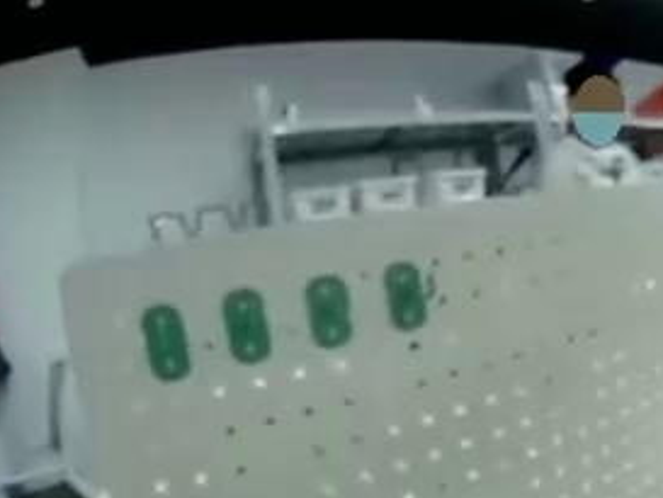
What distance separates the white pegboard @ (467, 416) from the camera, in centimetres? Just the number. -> 33.5
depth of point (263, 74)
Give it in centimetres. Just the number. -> 290.4
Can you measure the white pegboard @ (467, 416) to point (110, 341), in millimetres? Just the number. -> 240
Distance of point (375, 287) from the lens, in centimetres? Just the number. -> 32.9
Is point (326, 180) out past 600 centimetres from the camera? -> nope
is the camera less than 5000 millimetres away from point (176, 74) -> yep
